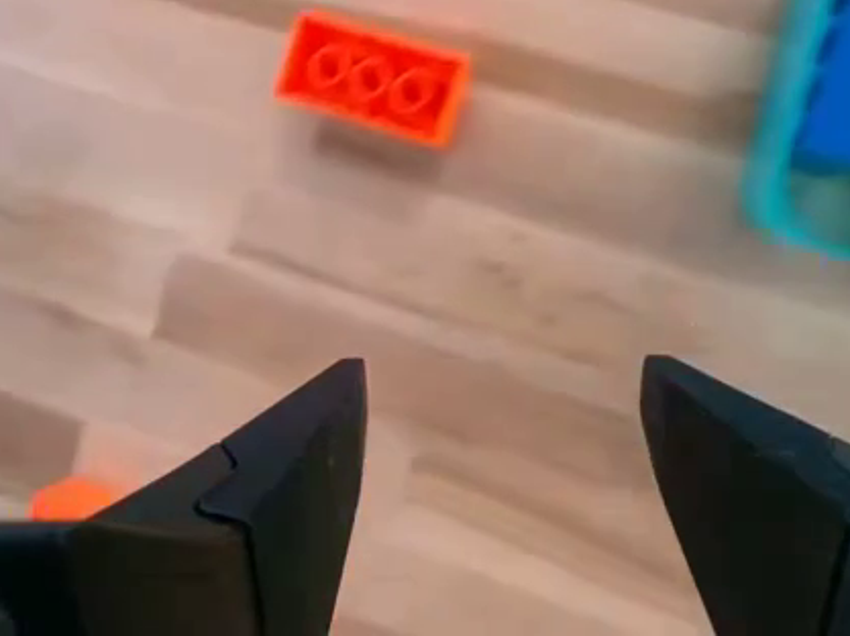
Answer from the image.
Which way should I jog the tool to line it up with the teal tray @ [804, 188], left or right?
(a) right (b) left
a
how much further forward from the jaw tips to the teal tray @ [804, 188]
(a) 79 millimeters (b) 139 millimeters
b
